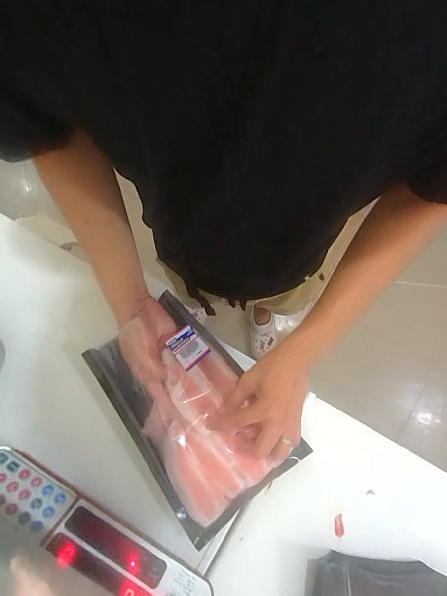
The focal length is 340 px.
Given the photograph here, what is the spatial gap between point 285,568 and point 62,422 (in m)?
0.380

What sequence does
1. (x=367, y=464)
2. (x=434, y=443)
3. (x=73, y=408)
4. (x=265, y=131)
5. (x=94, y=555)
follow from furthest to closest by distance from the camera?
(x=434, y=443), (x=265, y=131), (x=73, y=408), (x=367, y=464), (x=94, y=555)

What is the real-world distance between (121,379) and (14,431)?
0.194 m

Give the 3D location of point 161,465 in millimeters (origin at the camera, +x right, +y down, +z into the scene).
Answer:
(-84, 229, 443)

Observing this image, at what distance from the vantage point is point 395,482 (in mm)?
444

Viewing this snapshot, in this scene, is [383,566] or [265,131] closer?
[383,566]

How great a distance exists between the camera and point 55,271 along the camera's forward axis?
1.855 feet

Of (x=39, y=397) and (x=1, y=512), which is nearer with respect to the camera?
(x=1, y=512)

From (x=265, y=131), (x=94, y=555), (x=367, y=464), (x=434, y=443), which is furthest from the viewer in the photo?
(x=434, y=443)

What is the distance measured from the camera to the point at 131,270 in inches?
18.16

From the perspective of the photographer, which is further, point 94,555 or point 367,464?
point 367,464

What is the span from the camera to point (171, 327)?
1.535 feet

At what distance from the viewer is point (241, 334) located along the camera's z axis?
1499mm

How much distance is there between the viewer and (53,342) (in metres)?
0.536

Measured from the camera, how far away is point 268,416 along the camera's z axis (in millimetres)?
390

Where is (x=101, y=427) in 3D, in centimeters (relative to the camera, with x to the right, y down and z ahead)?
(-18.1, 19.4, 49.4)

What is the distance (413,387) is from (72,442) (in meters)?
1.485

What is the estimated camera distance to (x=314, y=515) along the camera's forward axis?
44.0 cm

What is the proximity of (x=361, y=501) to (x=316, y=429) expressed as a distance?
0.112m

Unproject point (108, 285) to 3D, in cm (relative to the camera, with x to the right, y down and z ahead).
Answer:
(-14.8, -1.4, 44.3)

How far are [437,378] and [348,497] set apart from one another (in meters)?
1.298

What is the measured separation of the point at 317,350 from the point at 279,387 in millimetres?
64

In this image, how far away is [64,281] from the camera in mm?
560
